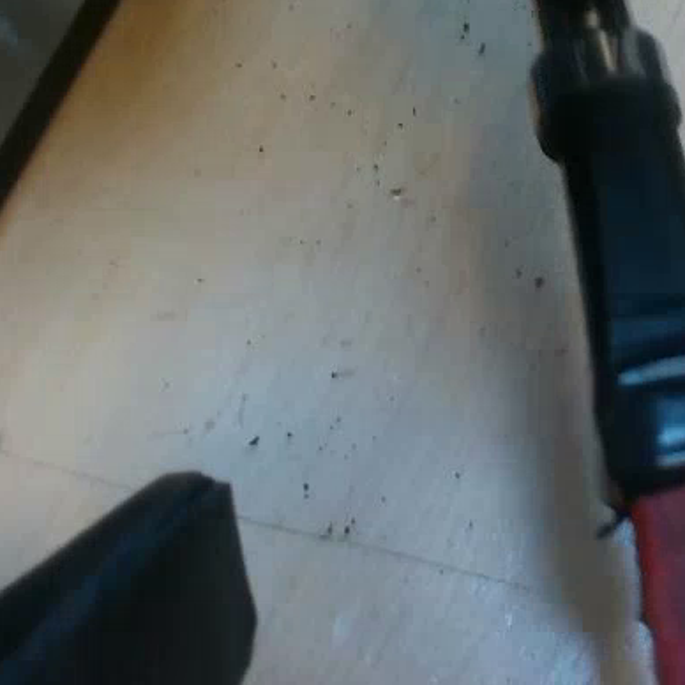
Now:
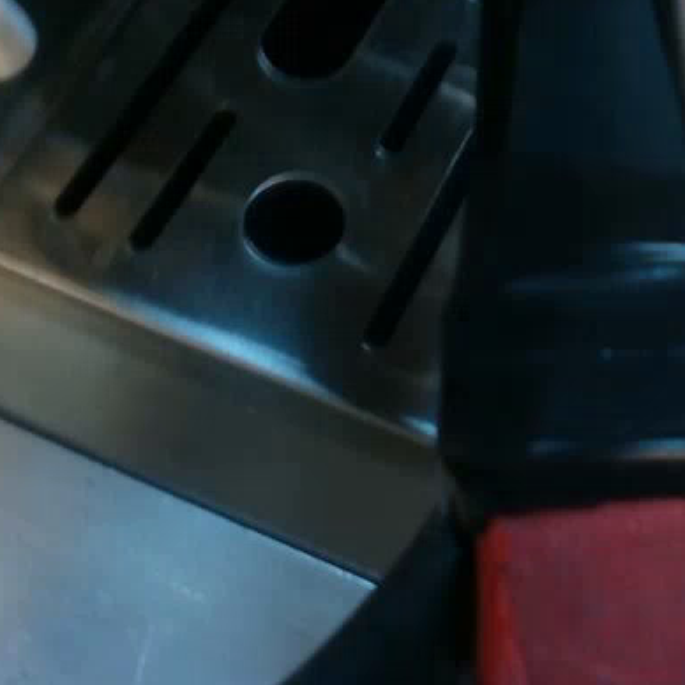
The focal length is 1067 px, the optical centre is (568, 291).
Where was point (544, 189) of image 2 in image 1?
moved
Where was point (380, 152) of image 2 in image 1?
out of view
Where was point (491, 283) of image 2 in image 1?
moved
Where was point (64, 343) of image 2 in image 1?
out of view
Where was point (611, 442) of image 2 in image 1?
moved
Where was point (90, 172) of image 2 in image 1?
out of view
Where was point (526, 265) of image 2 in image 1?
moved
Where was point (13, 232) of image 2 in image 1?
out of view
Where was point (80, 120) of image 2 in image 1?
out of view
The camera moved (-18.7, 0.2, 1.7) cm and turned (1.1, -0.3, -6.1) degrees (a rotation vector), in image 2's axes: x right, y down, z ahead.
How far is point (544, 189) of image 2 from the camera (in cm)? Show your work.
Same point in image 1: it moved, so can't triangulate
Estimated depth ≈ 9.3 cm
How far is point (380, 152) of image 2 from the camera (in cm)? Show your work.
Same point in image 1: out of view, so can't triangulate
Estimated depth ≈ 20.4 cm
